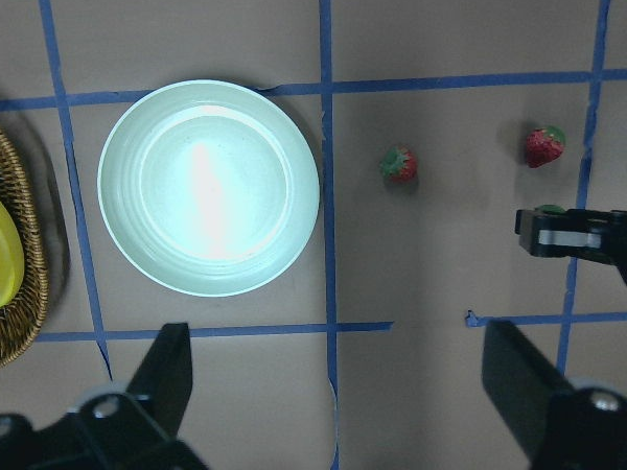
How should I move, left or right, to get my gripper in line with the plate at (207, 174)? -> It's left for the plate at (207, 174).
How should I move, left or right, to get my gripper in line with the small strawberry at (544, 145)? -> It's right for the small strawberry at (544, 145).
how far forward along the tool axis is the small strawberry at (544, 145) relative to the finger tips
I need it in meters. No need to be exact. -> About 0.28 meters along the axis.
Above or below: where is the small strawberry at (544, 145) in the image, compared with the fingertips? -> The small strawberry at (544, 145) appears above the fingertips in the image.
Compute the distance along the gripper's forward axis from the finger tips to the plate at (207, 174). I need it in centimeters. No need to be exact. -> 30 centimeters or so.
